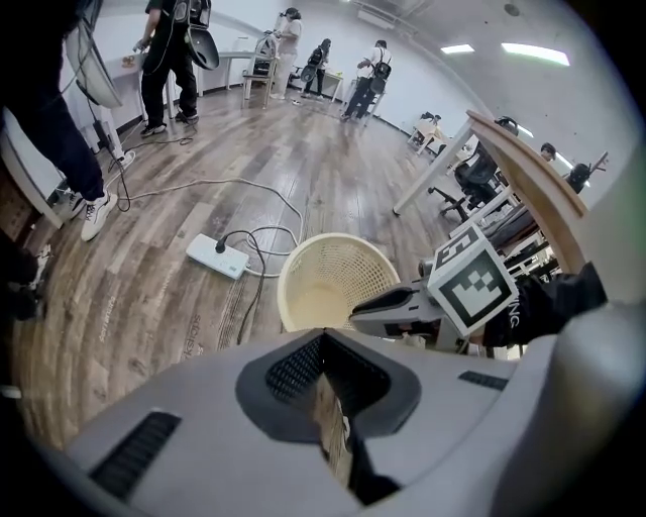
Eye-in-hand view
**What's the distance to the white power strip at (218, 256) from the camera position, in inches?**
Roughly 18.1 inches.

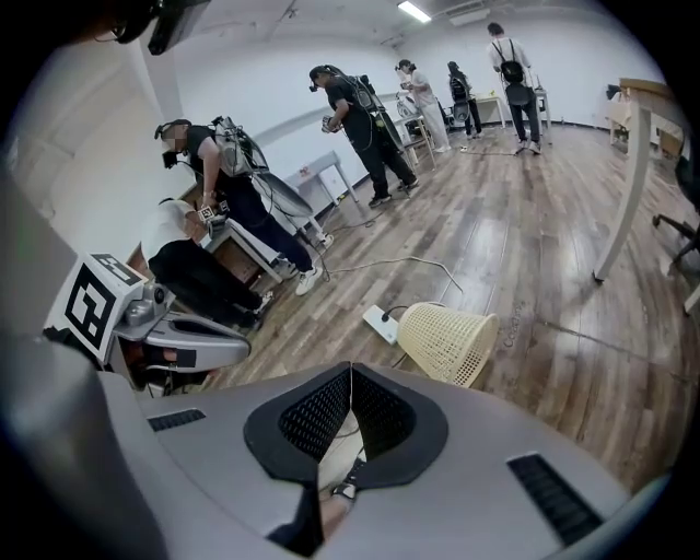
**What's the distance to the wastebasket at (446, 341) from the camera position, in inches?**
Roughly 14.5 inches.

